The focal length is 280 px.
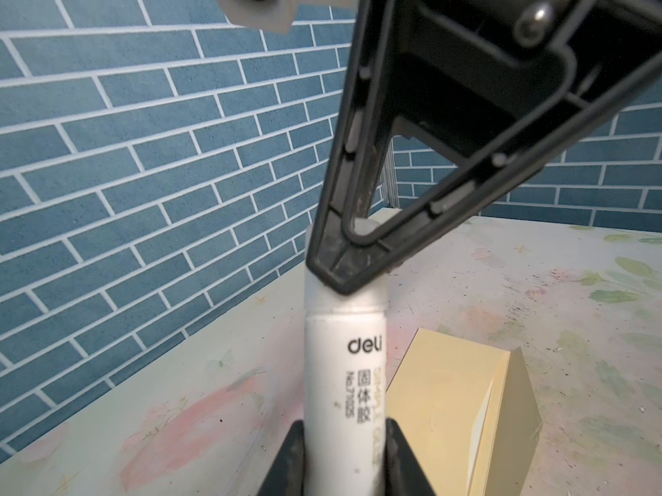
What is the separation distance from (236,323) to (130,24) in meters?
0.44

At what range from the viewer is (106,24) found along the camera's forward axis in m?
0.41

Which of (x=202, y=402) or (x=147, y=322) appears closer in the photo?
(x=202, y=402)

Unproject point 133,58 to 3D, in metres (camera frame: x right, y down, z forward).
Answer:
(-0.278, -0.248, 0.427)

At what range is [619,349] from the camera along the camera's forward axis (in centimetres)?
28.7

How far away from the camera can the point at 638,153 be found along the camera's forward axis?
0.47 m

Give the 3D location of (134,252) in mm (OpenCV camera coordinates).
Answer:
(-311, 9, 455)

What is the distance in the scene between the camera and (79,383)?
42.8cm

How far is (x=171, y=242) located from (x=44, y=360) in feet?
0.74

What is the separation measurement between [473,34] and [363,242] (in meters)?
0.05

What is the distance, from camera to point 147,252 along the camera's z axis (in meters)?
0.47

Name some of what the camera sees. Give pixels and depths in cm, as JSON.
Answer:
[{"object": "white glue stick", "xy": [344, 365], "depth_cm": 7.1}]

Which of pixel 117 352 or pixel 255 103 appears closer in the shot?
pixel 117 352

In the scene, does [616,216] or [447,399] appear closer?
[447,399]

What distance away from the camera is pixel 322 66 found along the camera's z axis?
642mm

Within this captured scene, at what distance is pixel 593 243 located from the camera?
0.46 m

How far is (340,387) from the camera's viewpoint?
70 mm

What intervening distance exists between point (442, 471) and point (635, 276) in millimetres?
388
